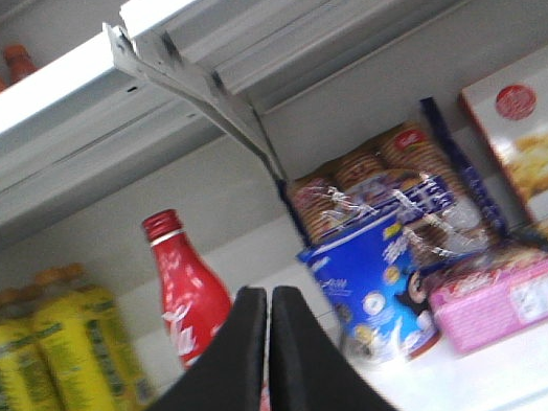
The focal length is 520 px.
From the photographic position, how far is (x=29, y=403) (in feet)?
1.774

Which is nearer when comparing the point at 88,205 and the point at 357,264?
the point at 357,264

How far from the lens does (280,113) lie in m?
0.656

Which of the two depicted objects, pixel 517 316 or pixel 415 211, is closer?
pixel 517 316

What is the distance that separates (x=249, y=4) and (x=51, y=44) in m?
0.509

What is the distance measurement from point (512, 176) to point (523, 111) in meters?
0.069

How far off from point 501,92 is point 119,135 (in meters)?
0.402

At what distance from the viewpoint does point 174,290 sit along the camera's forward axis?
0.375 metres

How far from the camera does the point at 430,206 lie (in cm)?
53.8

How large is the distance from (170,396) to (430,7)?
1.978 feet

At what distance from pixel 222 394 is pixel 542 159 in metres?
0.548

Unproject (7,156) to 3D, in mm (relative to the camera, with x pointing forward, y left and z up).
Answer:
(425, 220, 41)

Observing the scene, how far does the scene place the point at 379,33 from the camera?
599mm

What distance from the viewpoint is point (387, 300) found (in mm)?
399

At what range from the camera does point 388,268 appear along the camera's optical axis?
40.0 centimetres

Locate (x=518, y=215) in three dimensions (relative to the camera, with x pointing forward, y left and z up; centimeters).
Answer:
(56.7, -26.5, -1.1)

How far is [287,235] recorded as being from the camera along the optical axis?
2.182 ft

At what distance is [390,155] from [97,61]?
340 mm

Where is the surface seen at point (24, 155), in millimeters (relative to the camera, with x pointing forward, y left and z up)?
(439, 213, 43)

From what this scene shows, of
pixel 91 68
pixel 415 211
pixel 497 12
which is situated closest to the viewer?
pixel 91 68

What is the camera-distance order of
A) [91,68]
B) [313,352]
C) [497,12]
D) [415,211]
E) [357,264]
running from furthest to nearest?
1. [497,12]
2. [415,211]
3. [357,264]
4. [91,68]
5. [313,352]

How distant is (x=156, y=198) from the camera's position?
69.7 cm
